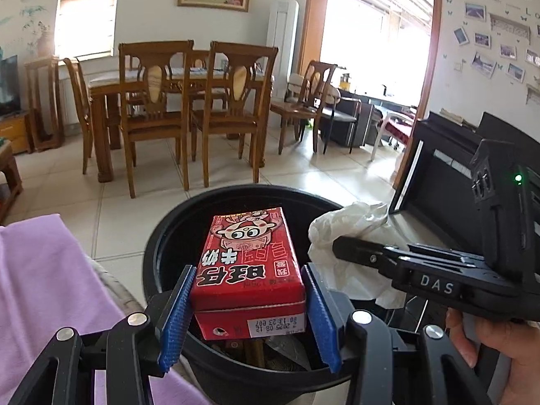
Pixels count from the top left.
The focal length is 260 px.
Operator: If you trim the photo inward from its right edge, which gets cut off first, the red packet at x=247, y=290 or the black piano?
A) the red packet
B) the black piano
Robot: B) the black piano
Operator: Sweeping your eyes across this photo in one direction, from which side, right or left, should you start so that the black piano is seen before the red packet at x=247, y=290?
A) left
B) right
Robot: B) right
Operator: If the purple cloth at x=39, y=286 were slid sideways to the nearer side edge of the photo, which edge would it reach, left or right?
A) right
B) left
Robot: B) left
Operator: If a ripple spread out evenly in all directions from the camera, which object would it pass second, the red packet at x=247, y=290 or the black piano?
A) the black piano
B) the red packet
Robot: A) the black piano
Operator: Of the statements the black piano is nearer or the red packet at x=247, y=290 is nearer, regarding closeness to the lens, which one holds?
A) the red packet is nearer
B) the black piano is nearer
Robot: A) the red packet is nearer
